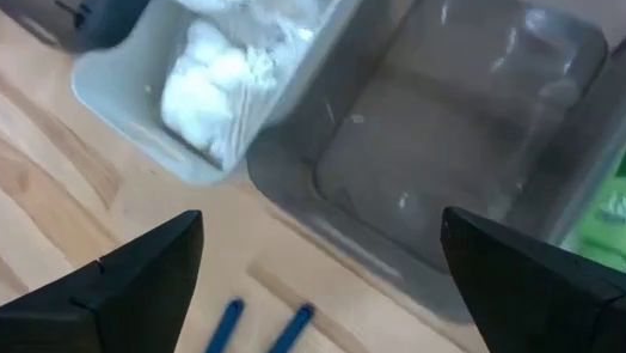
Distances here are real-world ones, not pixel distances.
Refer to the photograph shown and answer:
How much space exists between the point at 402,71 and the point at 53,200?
0.311 metres

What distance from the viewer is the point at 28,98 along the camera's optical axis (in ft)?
1.189

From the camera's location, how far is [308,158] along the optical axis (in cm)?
26.3

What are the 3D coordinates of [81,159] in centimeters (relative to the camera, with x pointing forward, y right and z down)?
(33.0, -20.2, -1.5)

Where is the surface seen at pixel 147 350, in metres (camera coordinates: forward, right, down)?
(0.074, -0.032, 0.033)

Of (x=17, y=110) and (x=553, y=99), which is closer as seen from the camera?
(x=553, y=99)

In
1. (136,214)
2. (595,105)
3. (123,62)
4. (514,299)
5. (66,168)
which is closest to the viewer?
(514,299)

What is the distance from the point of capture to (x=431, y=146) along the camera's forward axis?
0.818 ft

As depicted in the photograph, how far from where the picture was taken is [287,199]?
200 mm

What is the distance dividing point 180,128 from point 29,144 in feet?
0.641

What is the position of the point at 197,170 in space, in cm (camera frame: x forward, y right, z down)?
(21.5, -6.5, -0.3)

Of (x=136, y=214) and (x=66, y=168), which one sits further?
(x=66, y=168)

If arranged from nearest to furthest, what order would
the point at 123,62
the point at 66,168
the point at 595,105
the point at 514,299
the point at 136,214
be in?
the point at 514,299 < the point at 595,105 < the point at 123,62 < the point at 136,214 < the point at 66,168

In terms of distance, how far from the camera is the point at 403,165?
0.828ft

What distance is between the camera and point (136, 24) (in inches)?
10.25

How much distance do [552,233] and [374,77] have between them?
0.145 metres

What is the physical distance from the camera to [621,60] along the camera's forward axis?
0.718 feet

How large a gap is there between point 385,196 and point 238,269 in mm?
114

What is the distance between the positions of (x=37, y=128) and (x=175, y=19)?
7.35 inches

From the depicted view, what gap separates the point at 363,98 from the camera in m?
0.266

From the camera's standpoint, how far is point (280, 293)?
10.37 inches

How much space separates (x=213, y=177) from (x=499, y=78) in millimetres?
183

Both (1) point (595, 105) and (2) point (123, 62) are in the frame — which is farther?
(2) point (123, 62)
